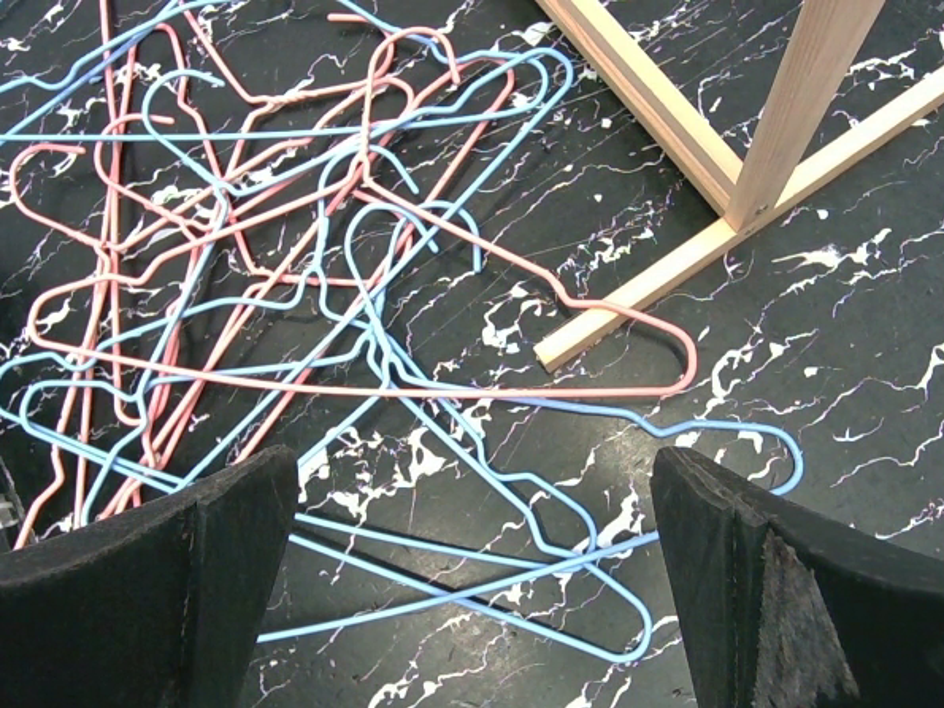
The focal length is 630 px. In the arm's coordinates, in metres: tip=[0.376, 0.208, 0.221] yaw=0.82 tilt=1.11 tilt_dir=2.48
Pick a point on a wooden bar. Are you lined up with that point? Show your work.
Wooden bar: pixel (830, 30)
Going straight down, the gripper lands at: (552, 496)
Error right in the picture ≈ 0.106 m
Error up in the picture ≈ 0.133 m
Picture right, in the arm's axes = (cos(yaw), sin(yaw)) = (cos(0.82), sin(0.82)) = (0.682, 0.731)
Picture up, in the arm's axes = (-sin(yaw), cos(yaw)) = (-0.731, 0.682)
Move = error right · picture right + error up · picture up = 0.106 · (0.682, 0.731) + 0.133 · (-0.731, 0.682) = (-0.025, 0.168) m
Target = tip + move = (0.376, 0.208) + (-0.025, 0.168) = (0.351, 0.376) m
Distance to move = √((-0.025)² + 0.168²) = 0.170 m
Lined up (within 0.02 m)? 0.170 ≥ 0.02, so no
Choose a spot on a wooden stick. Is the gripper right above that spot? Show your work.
Wooden stick: pixel (637, 80)
Going straight down, the gripper lands at: (552, 496)
Error right in the picture ≈ 0.056 m
Error up in the picture ≈ 0.220 m
Picture right, in the arm's axes = (cos(yaw), sin(yaw)) = (cos(0.82), sin(0.82)) = (0.682, 0.731)
Picture up, in the arm's axes = (-sin(yaw), cos(yaw)) = (-0.731, 0.682)
Move = error right · picture right + error up · picture up = 0.056 · (0.682, 0.731) + 0.220 · (-0.731, 0.682) = (-0.123, 0.191) m
Target = tip + move = (0.376, 0.208) + (-0.123, 0.191) = (0.253, 0.399) m
Distance to move = √((-0.123)² + 0.191²) = 0.227 m
Lined up (within 0.02 m)? 0.227 ≥ 0.02, so no
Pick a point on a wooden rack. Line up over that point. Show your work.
Wooden rack: pixel (752, 191)
Going straight down, the gripper lands at: (552, 496)
Error right in the picture ≈ 0.103 m
Error up in the picture ≈ 0.136 m
Picture right, in the arm's axes = (cos(yaw), sin(yaw)) = (cos(0.82), sin(0.82)) = (0.682, 0.731)
Picture up, in the arm's axes = (-sin(yaw), cos(yaw)) = (-0.731, 0.682)
Move = error right · picture right + error up · picture up = 0.103 · (0.682, 0.731) + 0.136 · (-0.731, 0.682) = (-0.029, 0.168) m
Target = tip + move = (0.376, 0.208) + (-0.029, 0.168) = (0.347, 0.376) m
Distance to move = √((-0.029)² + 0.168²) = 0.170 m
Lined up before moving (within 0.02 m)? 0.170 ≥ 0.02, so no
